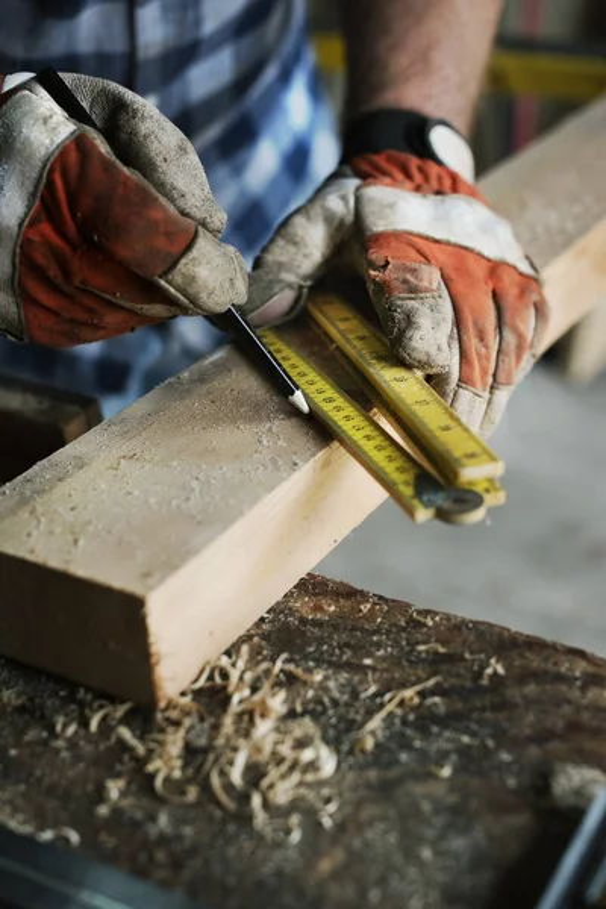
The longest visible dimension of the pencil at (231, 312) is 17cm.
